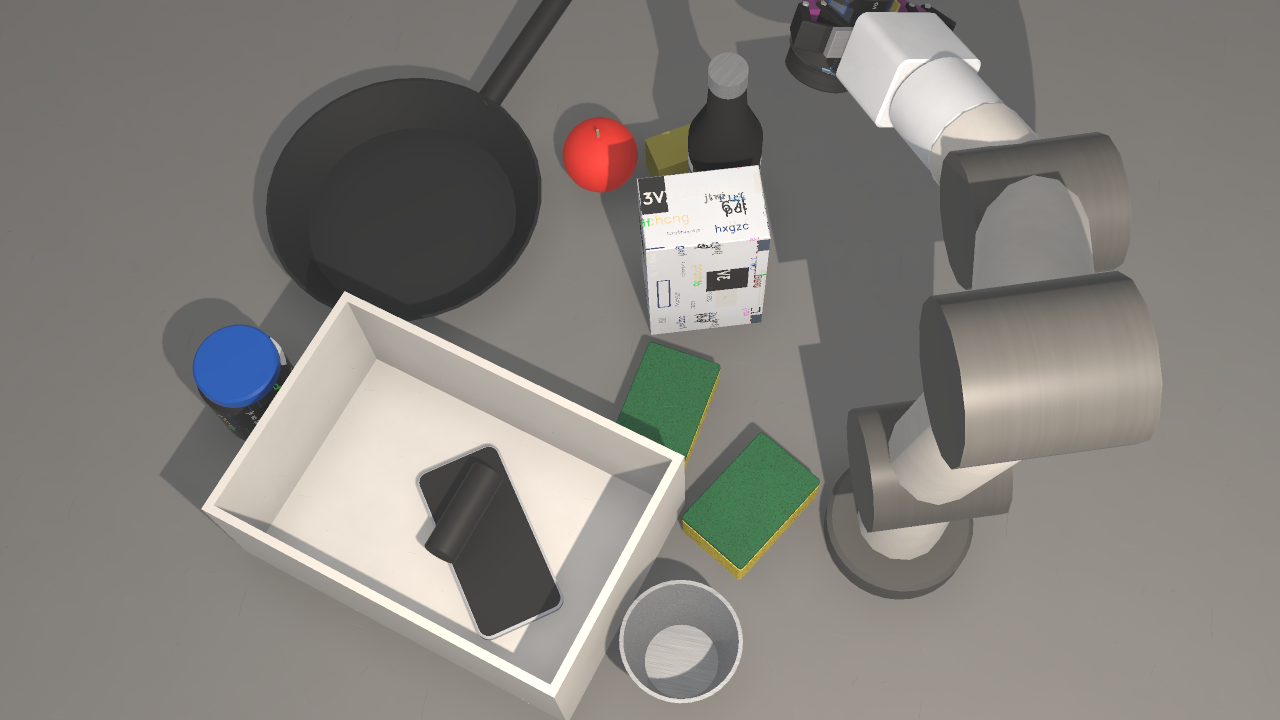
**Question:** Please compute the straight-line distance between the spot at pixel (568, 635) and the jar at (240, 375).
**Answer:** About 33.0 centimetres, straight-line.

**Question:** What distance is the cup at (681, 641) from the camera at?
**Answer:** 114.8 centimetres.

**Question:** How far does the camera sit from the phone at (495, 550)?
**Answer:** About 117.4 centimetres from the camera.

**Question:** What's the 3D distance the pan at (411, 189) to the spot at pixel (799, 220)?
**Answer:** Around 34.9 centimetres.

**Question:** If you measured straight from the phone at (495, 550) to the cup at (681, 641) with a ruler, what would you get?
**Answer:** Just about 16.6 centimetres.

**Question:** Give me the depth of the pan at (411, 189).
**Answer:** 131.2 centimetres or so.

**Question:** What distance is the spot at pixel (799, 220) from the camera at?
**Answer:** Approximately 129.2 centimetres.

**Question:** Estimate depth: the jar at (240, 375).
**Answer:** That's 114.9 centimetres.

